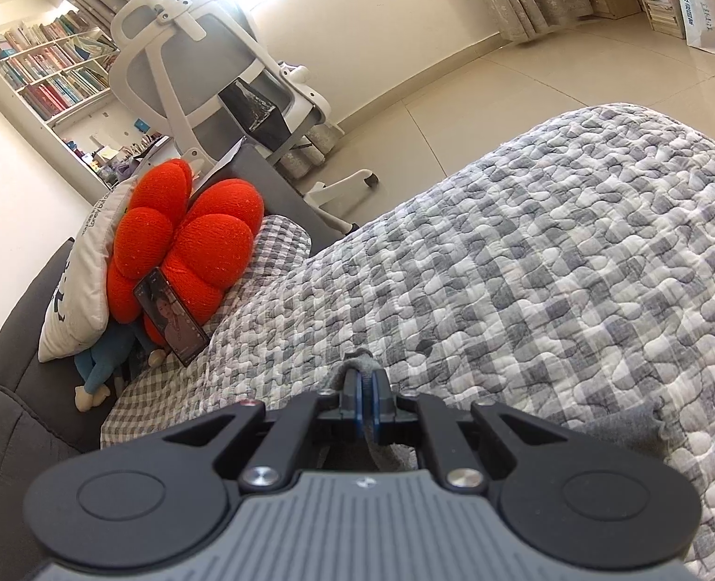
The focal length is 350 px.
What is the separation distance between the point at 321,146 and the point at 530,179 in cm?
180.6

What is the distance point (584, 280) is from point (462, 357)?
9.9 cm

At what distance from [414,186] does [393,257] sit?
931mm

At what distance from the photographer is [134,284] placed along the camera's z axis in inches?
20.85

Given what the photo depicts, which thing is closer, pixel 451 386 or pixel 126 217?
pixel 451 386

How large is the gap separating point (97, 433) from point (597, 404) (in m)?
0.910

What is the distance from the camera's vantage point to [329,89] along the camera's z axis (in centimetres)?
188.0

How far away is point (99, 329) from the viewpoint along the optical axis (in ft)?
1.616

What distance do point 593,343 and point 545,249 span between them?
0.289 feet

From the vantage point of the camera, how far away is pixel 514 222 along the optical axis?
263 millimetres

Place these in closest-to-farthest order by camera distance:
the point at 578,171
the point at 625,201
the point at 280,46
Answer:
1. the point at 625,201
2. the point at 578,171
3. the point at 280,46

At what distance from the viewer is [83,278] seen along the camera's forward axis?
19.98 inches

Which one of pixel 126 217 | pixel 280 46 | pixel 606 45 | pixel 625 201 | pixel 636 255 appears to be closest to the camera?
pixel 636 255

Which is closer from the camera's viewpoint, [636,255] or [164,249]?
[636,255]

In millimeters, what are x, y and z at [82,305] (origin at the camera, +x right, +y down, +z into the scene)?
(-506, 26, 490)

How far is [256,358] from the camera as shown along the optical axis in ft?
1.280

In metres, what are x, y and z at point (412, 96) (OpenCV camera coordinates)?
(0.322, -1.145, 1.803)

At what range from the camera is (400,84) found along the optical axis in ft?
6.018

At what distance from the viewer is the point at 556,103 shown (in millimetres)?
990

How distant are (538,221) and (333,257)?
0.782 ft

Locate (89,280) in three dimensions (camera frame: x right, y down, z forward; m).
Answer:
(-0.499, -0.019, 0.505)

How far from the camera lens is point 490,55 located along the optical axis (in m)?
1.585
